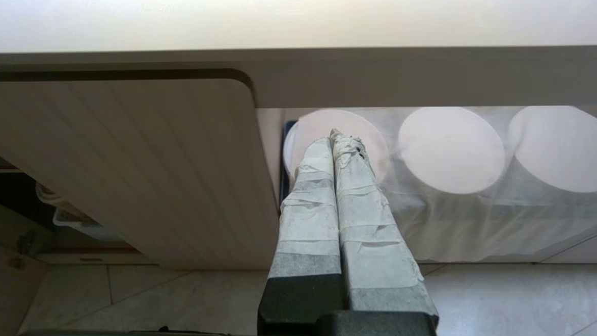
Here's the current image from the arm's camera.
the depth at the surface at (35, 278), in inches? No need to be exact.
40 inches
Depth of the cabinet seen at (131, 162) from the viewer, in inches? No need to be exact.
19 inches
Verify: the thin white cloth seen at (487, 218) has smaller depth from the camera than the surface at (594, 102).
no
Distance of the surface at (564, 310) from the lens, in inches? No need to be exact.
37 inches
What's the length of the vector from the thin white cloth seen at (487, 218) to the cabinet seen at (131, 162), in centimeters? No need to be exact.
70 centimeters
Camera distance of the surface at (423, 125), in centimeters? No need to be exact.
75 centimeters
